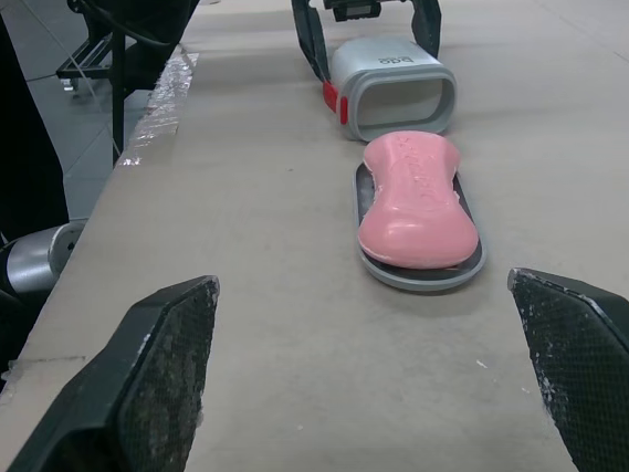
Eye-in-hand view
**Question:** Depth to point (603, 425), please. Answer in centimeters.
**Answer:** 6.7 centimeters

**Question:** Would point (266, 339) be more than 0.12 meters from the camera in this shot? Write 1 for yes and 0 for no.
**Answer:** 1

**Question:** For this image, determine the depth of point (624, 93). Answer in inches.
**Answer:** 12.2 inches

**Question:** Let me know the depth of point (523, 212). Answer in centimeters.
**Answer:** 21.4 centimeters

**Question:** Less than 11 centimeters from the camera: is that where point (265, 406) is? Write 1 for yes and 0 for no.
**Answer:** 0

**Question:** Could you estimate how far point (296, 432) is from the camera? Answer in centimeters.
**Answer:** 13.5 centimeters

